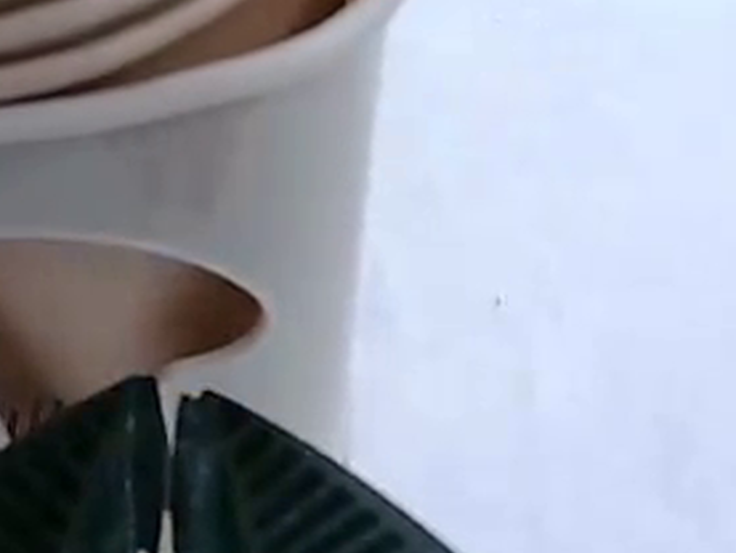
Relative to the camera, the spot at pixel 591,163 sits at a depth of 11.6 in.
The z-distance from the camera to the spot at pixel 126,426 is 4.9 in.
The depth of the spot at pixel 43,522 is 4.2 in.
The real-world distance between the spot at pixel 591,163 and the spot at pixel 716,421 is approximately 2.7 in.
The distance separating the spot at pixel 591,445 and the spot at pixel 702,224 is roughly 2.5 in.
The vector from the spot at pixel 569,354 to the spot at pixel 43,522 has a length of 6.9 in.
